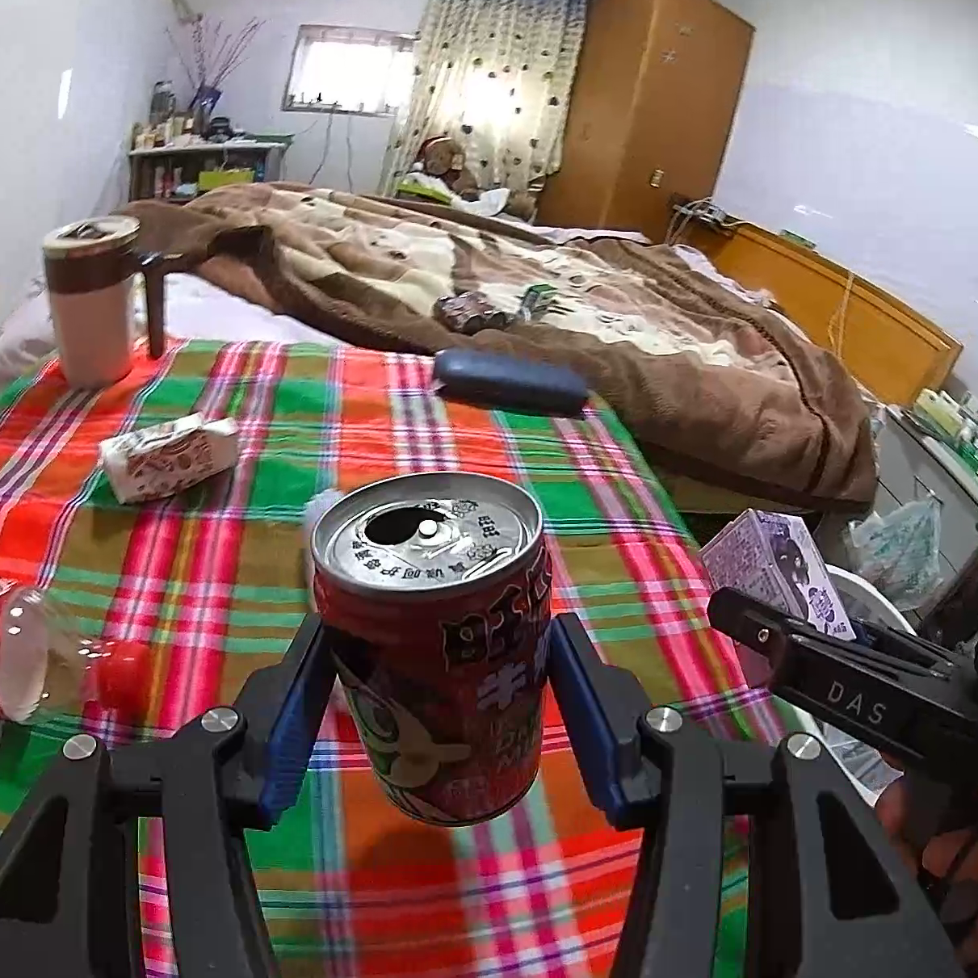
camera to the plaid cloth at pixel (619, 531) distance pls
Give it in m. 0.324 meters.
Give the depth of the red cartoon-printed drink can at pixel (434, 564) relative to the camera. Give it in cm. 9.7 centimeters.
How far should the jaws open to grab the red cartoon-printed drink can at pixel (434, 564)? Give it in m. 0.047 meters.
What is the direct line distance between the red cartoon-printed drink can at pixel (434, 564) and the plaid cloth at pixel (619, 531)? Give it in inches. 10.1 inches.
